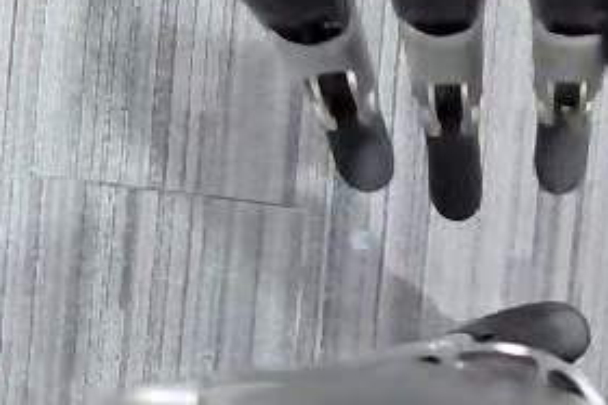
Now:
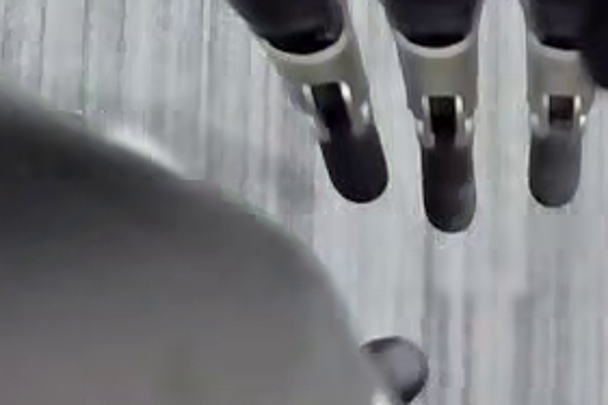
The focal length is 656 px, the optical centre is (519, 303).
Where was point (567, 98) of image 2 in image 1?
on the gripper
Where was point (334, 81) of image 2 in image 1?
on the gripper
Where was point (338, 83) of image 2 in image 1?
on the gripper
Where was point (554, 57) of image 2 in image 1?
on the gripper
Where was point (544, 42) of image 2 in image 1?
on the gripper
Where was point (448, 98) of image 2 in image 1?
on the gripper
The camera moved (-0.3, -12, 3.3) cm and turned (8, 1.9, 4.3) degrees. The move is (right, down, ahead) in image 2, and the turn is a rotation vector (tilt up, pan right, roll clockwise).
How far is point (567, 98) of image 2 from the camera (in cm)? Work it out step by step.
Match in image 1: it moves with the camera, so can't triangulate
Estimated depth ~ 14.1 cm
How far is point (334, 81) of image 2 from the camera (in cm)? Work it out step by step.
Match in image 1: it moves with the camera, so can't triangulate
Estimated depth ~ 13.0 cm
